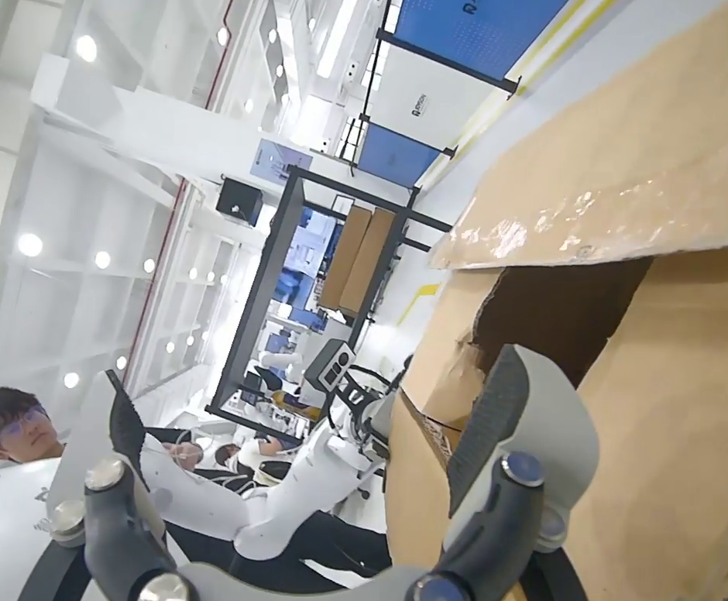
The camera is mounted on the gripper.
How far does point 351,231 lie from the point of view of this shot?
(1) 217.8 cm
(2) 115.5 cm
(2) 115.5 cm

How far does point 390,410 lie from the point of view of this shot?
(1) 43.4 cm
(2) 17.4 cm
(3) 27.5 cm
(1) 43.4 cm

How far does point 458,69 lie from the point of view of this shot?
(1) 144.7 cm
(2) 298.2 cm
(2) 298.2 cm

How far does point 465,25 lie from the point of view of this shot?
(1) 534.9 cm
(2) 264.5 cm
(2) 264.5 cm

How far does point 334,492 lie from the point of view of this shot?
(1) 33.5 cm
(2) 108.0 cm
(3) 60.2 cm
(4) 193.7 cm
(3) 60.2 cm

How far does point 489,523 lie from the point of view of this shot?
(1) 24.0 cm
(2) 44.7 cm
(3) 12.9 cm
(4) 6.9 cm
(4) 6.9 cm

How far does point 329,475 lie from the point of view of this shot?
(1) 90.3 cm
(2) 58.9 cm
(2) 58.9 cm

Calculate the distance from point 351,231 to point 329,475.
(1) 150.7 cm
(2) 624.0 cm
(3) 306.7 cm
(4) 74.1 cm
(4) 74.1 cm

